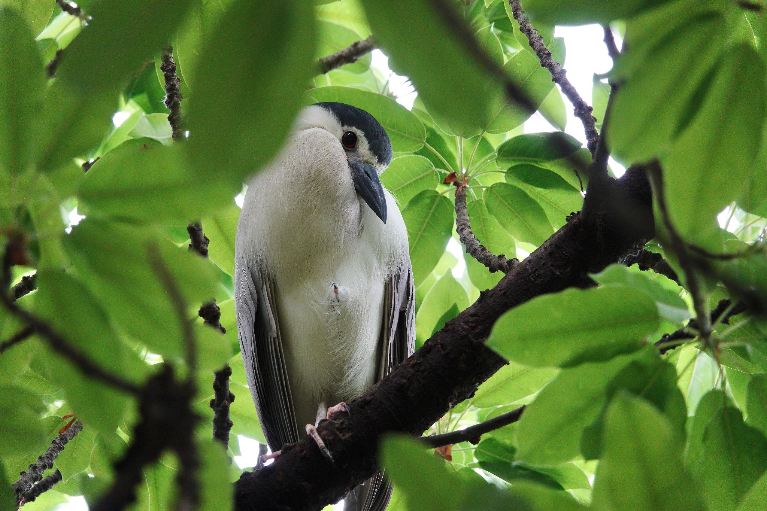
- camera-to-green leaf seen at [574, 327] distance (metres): 0.656
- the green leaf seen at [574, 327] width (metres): 0.056
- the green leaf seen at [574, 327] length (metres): 0.130
